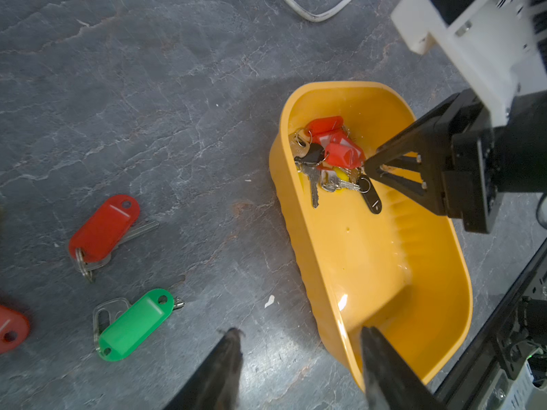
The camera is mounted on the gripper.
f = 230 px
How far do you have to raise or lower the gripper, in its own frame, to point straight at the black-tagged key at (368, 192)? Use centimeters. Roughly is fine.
For the arm to point straight at the black-tagged key at (368, 192), its up/down shift in the tool frame is 2 centimeters down.
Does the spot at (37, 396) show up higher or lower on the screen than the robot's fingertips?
In the shot, the spot at (37, 396) appears lower than the robot's fingertips.
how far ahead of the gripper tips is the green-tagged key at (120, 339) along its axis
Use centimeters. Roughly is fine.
Looks like 4 centimeters.
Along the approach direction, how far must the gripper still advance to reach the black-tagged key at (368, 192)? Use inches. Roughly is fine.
About 7 inches.
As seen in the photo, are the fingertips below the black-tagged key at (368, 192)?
Yes.
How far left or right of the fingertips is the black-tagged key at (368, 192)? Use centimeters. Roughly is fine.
Around 8 centimeters to the right.
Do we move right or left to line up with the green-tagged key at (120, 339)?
I'd say left.
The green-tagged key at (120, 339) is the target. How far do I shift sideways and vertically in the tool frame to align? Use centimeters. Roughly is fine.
Move the gripper 12 centimeters to the left and 5 centimeters down.
